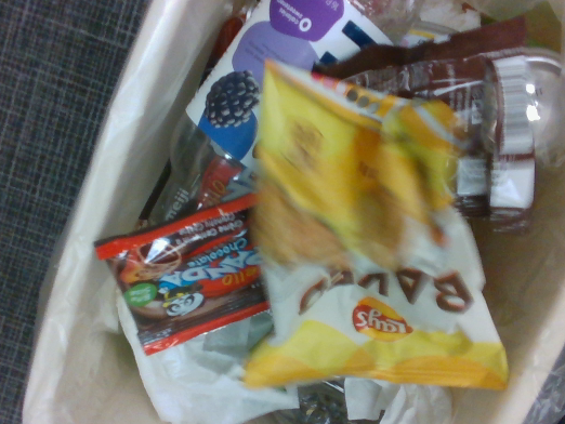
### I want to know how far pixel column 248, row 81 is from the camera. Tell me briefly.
It's about 27.7 cm away.

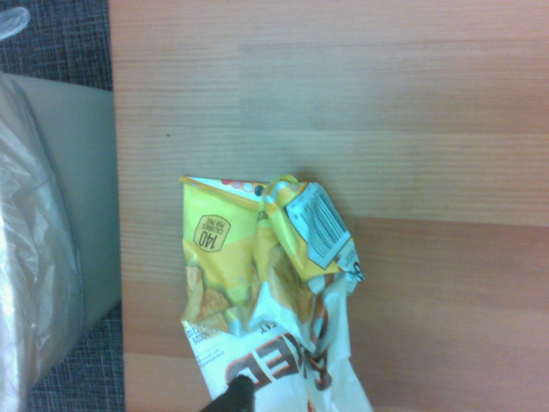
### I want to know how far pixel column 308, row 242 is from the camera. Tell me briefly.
It's about 23.3 cm away.

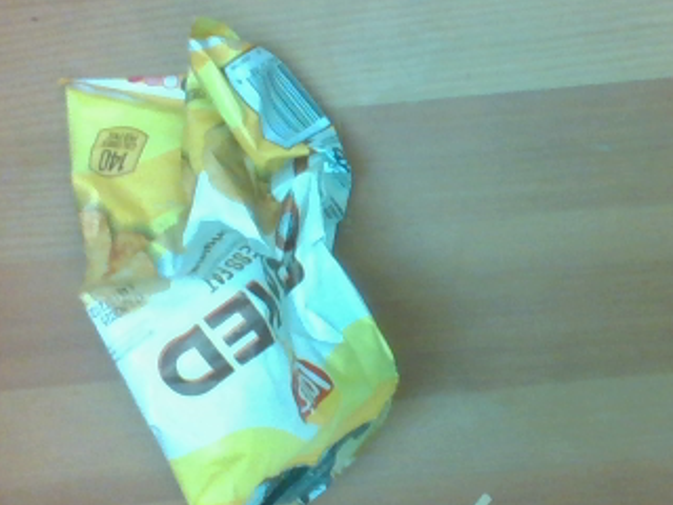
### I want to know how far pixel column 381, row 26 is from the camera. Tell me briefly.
It's about 43.9 cm away.

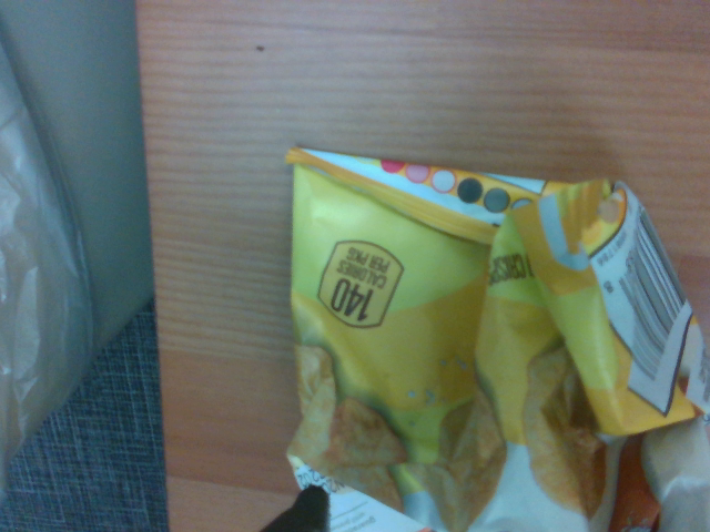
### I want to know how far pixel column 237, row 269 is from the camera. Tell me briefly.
It's about 17.7 cm away.

